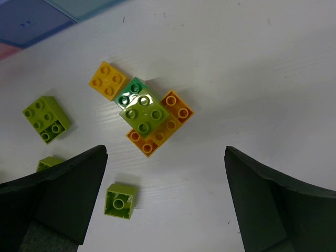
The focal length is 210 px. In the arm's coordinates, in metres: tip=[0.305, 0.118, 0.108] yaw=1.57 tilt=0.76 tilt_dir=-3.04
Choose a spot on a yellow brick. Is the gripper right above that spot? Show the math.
Yellow brick: pixel (108, 79)
Spot straight below the gripper: (172, 139)
Offset right in the picture ≈ -0.072 m
Offset up in the picture ≈ 0.059 m
Picture right, in the arm's axes = (cos(yaw), sin(yaw)) = (cos(1.57), sin(1.57)) = (0.001, 1.000)
Picture up, in the arm's axes = (-sin(yaw), cos(yaw)) = (-1.000, 0.001)
Move = offset right · picture right + offset up · picture up = -0.072 · (0.001, 1.000) + 0.059 · (-1.000, 0.001) = (-0.059, -0.072) m
Goal = tip + move = (0.305, 0.118) + (-0.059, -0.072) = (0.246, 0.046) m
Distance to move = √((-0.059)² + (-0.072)²) = 0.093 m
Lined up (within 0.02 m)? 0.093 ≥ 0.02, so no
